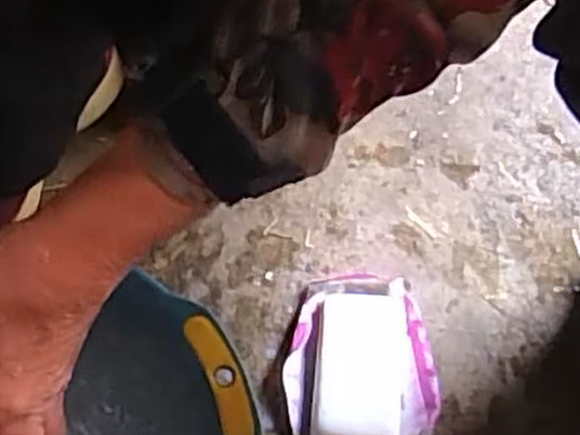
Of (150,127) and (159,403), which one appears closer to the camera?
(150,127)

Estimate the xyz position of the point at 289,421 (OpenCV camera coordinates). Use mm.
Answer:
(-1, 148, 620)

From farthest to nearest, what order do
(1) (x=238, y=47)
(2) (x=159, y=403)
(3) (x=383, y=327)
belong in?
(3) (x=383, y=327), (2) (x=159, y=403), (1) (x=238, y=47)

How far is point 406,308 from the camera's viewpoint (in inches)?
25.55

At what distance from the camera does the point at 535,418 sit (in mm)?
641

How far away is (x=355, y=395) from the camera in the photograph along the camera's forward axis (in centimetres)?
61.3

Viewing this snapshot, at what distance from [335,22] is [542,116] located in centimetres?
48.8

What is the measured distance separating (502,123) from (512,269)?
13.3 cm

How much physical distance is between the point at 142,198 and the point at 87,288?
0.139 feet

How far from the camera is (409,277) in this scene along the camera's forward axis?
2.190ft

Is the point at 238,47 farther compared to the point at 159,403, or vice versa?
the point at 159,403

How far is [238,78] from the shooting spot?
0.961 ft

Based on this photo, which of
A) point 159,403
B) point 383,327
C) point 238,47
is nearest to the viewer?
point 238,47

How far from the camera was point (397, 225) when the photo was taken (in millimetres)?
682

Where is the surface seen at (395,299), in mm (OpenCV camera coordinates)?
(81, 62, 653)

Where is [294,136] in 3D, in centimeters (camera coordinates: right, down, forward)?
(0.2, -3.0, 30.1)

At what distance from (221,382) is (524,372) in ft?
0.816

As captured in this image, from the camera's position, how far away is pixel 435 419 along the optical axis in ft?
2.019

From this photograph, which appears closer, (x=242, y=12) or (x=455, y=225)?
(x=242, y=12)

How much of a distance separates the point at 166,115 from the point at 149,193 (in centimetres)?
2.9

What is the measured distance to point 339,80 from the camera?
29.1cm

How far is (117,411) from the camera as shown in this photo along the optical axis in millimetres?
559

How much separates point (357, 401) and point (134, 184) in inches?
13.92
